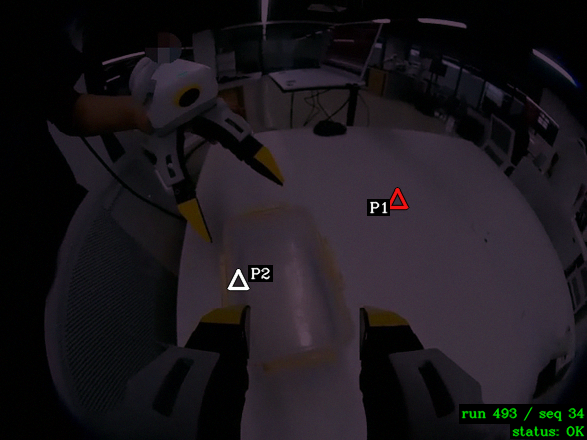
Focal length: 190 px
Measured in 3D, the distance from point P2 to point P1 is 0.318 m.
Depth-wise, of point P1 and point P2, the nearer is point P2.
